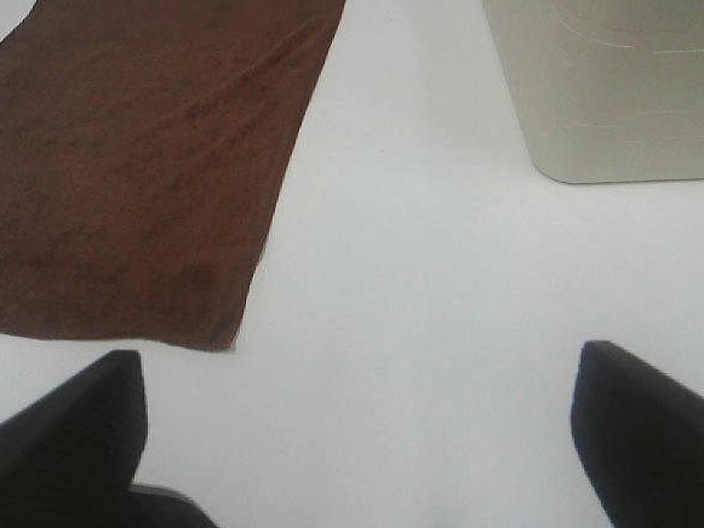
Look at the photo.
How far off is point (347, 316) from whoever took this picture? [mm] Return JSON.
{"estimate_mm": 397}
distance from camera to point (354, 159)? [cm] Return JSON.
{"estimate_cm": 48.3}
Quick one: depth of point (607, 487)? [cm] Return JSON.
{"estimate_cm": 11.0}
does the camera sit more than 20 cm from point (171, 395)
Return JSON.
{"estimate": true}
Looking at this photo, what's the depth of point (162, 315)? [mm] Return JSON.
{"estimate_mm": 398}
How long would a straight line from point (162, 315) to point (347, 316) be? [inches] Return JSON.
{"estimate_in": 4.7}
